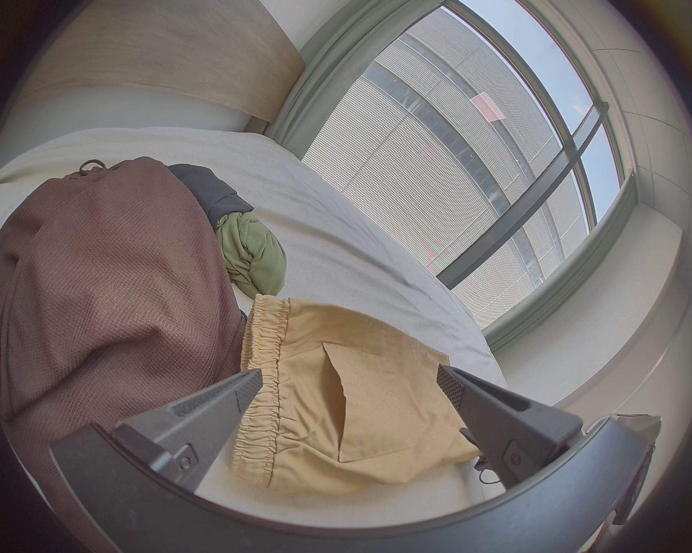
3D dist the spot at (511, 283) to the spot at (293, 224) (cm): 182
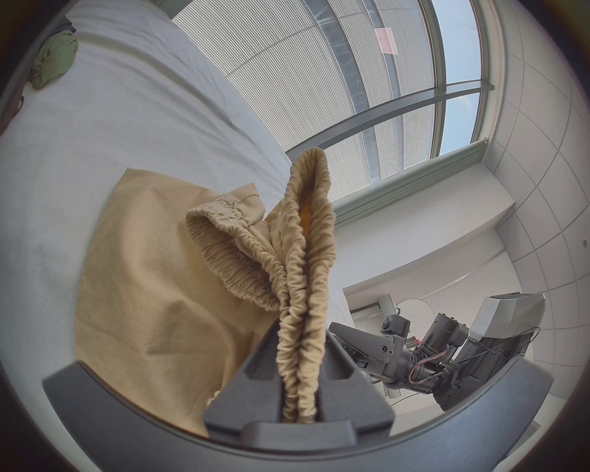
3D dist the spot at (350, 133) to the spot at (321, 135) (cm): 24
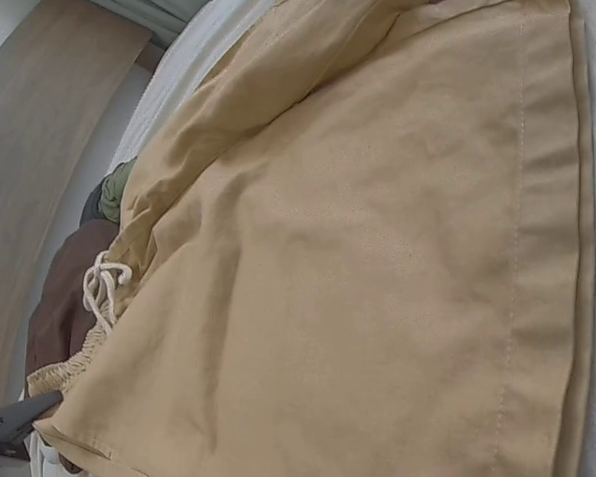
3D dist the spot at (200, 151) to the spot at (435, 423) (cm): 28
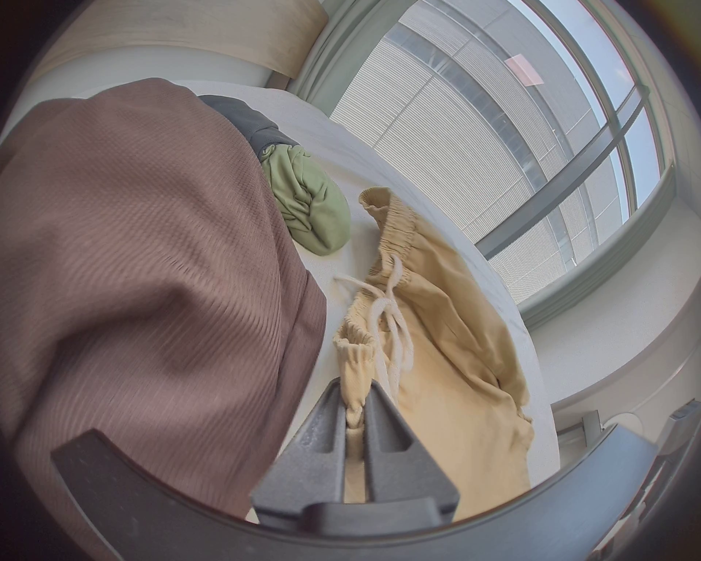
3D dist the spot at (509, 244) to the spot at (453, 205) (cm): 50
